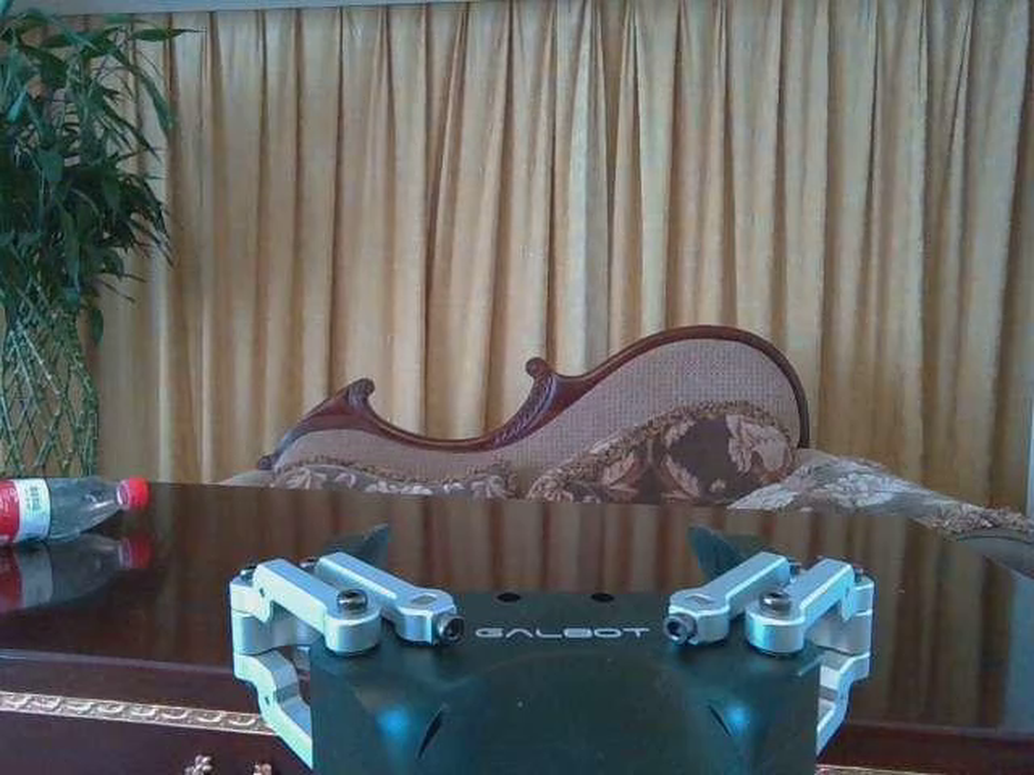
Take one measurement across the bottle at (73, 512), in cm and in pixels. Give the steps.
Physical size ≈ 5.4 cm
Edge pixels: (72, 478), (75, 535)
Size in the image = √((75 − 72)² + (535 − 478)²) = 57 px
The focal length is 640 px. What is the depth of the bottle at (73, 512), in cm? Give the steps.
Depth = focal length × physical size / size in the image = 640 × 5.4 / 57 = 60.6 cm
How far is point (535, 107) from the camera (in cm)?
245.3
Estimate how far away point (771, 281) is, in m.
2.417
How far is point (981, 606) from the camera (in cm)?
48.4
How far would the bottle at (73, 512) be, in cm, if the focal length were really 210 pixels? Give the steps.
Depth = focal length × physical size / size in the image = 210 × 5.4 / 57 = 19.9 cm
